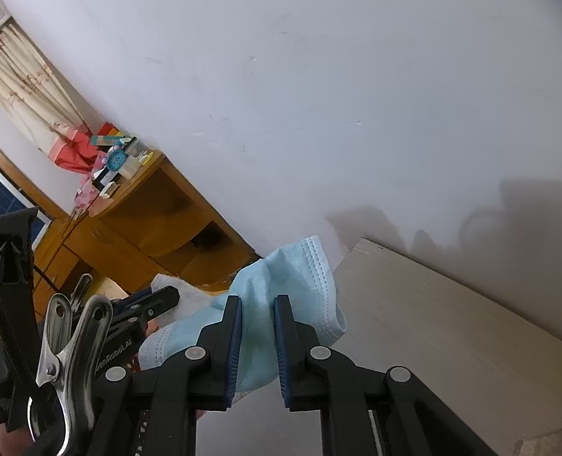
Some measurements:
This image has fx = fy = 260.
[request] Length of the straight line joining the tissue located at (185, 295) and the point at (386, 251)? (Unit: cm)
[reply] distance from the tissue located at (185, 295) to the point at (386, 251) is roughly 22.2 centimeters
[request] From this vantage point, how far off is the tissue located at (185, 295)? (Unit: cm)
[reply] The camera depth at the tissue located at (185, 295) is 21.4 centimeters.
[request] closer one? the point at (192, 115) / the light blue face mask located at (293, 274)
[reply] When the point at (192, 115) and the light blue face mask located at (293, 274) are compared by distance to the camera, the closer is the light blue face mask located at (293, 274).
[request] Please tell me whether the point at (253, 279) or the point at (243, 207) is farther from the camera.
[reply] Of the point at (253, 279) and the point at (243, 207), the camera is farther from the point at (243, 207).
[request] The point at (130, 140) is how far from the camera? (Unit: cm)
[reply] From the viewpoint of this photo, the point at (130, 140) is 104.1 centimeters away.
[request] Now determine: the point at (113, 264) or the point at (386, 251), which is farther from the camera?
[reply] Of the point at (113, 264) and the point at (386, 251), the more remote from the camera is the point at (113, 264).
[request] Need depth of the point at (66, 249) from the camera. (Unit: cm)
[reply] Relative to the camera, the point at (66, 249) sits at a depth of 126.1 centimeters.
